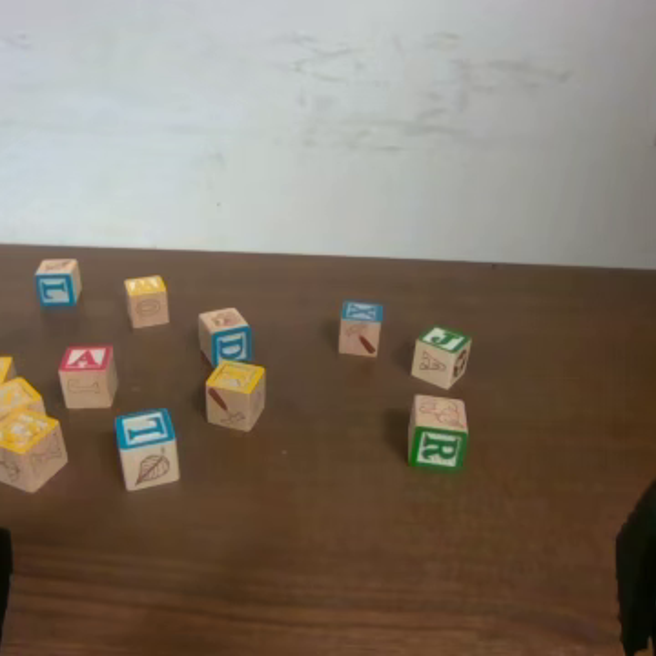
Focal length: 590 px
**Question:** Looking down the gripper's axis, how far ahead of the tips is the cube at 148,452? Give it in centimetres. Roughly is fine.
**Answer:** 19 cm

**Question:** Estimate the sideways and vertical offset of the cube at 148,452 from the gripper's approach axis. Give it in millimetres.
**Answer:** 74 mm to the left, 125 mm down

